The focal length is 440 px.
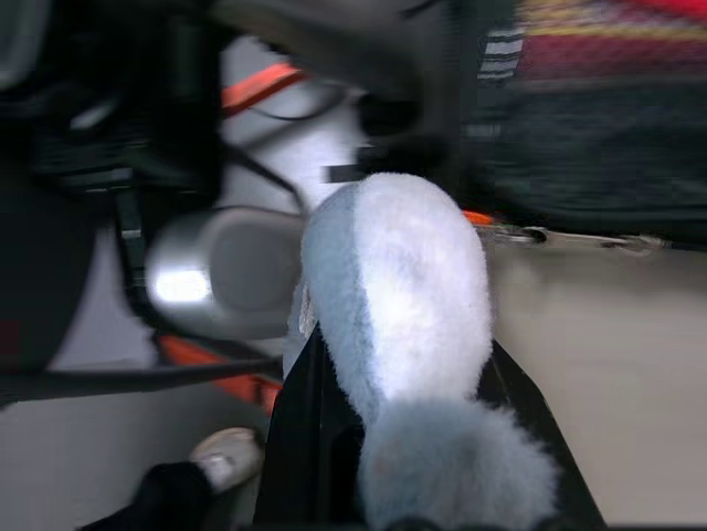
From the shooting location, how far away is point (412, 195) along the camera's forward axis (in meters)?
0.074

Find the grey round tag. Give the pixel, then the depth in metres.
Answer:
[402,276], 0.065 metres

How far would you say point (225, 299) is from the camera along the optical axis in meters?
0.247

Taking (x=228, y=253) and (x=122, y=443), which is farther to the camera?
(x=122, y=443)

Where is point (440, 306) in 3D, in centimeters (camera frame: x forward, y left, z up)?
(6.5, -1.4, -0.6)

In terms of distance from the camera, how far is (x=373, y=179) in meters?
0.076

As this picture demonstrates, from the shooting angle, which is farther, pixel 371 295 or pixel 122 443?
pixel 122 443

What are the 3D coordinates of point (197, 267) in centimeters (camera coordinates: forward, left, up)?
(24.4, 8.5, -0.1)

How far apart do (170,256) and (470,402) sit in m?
0.223

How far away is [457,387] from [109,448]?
99.2 cm

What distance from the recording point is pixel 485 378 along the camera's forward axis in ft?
0.216

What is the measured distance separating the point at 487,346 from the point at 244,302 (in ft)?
0.659

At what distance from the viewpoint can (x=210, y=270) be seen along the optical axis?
245 mm

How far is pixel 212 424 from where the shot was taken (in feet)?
2.614

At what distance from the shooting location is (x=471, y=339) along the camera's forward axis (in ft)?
0.215

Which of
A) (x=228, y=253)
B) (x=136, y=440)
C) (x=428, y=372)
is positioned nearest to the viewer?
(x=428, y=372)

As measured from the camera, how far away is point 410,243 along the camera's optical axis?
0.223 ft
